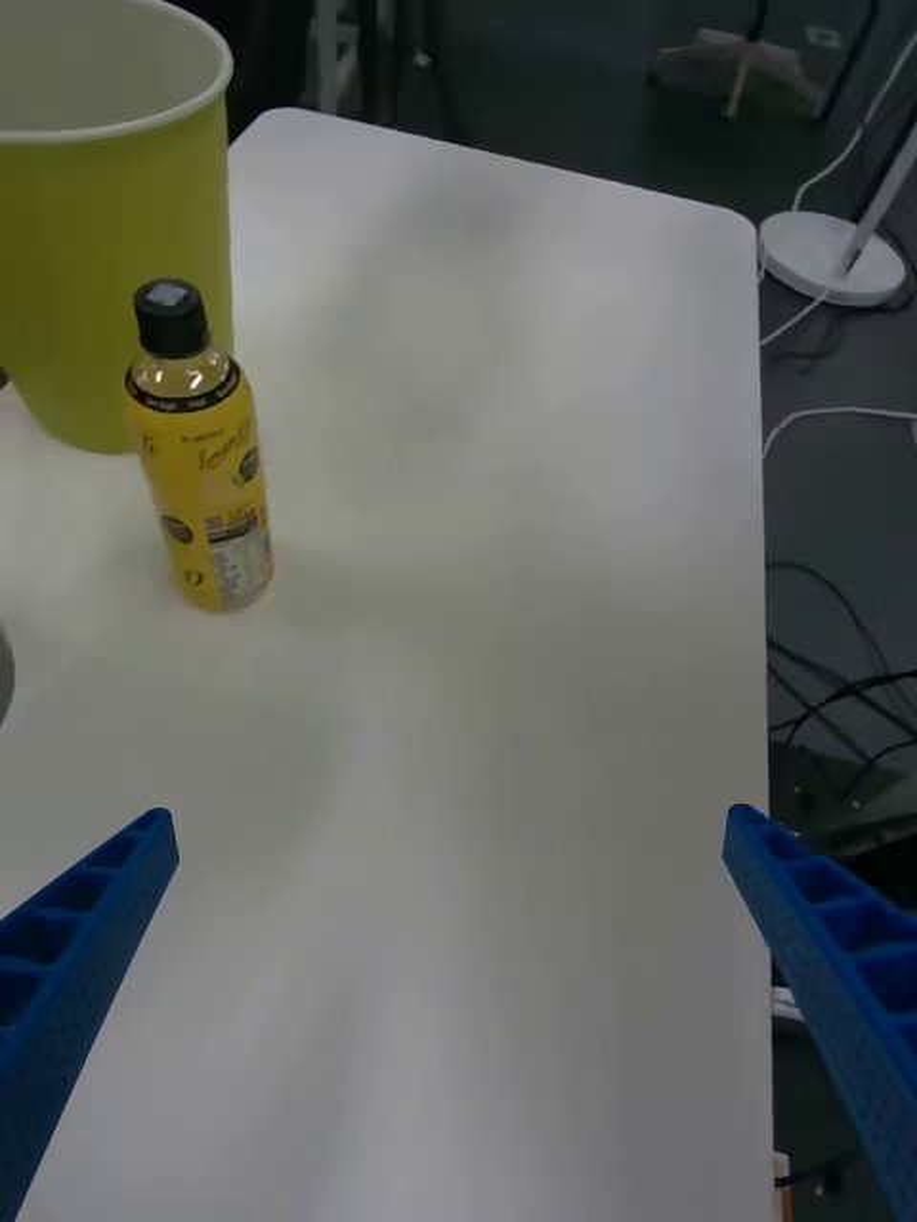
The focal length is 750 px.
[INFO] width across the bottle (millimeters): 60
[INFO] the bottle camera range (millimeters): 389
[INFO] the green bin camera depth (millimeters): 421
